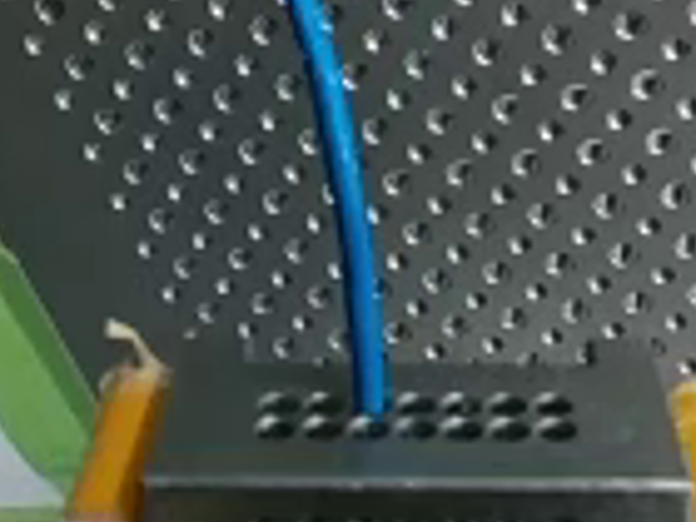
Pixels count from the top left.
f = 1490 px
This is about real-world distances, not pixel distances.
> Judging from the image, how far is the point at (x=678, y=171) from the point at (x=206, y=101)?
14 cm.
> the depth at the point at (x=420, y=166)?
44 cm.
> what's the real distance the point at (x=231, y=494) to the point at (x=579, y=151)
32 cm.
